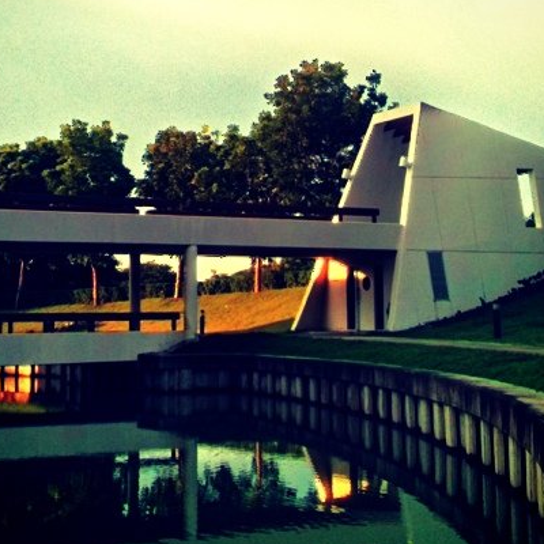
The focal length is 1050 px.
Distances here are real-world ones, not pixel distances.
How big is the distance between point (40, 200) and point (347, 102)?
25.4 metres

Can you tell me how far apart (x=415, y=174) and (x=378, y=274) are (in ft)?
13.1

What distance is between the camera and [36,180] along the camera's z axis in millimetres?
60129

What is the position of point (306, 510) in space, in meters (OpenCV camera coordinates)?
(0.59, 4.09, 18.31)

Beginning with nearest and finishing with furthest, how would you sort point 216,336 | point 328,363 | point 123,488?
point 123,488 < point 328,363 < point 216,336

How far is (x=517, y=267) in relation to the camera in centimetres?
4027

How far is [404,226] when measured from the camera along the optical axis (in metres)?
38.3

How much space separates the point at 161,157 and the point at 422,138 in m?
23.1

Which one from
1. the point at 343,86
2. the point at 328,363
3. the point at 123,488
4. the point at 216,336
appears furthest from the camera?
the point at 343,86

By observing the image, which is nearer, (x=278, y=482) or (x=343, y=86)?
(x=278, y=482)

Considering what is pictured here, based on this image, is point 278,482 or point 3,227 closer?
point 278,482

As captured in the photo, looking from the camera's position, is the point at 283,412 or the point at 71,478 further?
the point at 283,412

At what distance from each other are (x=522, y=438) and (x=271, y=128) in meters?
40.9

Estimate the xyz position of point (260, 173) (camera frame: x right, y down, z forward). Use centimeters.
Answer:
(-62, -530, 5645)

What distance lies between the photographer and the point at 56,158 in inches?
2404

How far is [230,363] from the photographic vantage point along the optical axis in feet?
110

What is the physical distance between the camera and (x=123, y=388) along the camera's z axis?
38.5m

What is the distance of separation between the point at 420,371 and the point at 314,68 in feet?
116

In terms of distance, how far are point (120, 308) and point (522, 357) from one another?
3594 centimetres

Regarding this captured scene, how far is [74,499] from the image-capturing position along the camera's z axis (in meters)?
19.9

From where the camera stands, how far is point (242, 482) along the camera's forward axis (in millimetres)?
21313

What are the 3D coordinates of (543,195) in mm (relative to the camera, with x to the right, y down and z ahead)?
(10648, -3016, 41252)

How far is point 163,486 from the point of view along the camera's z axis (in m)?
21.2
